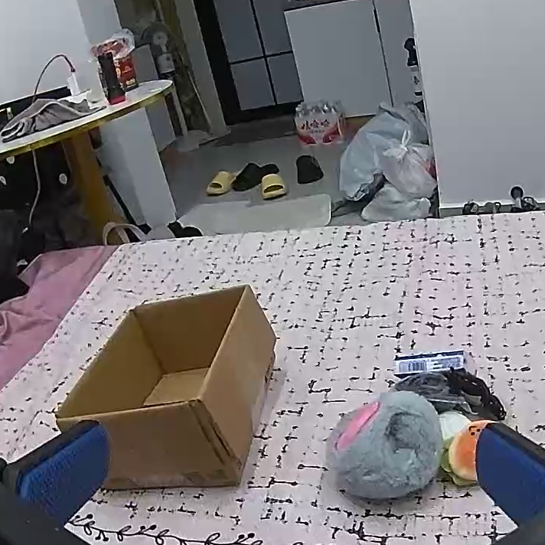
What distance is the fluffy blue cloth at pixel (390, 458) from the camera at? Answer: Roughly 42.0 centimeters.
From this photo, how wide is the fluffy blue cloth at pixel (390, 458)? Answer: The fluffy blue cloth at pixel (390, 458): about 9.3 centimeters.
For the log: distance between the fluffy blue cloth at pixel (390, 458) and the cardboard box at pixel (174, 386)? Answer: That's roughly 30.9 centimeters.
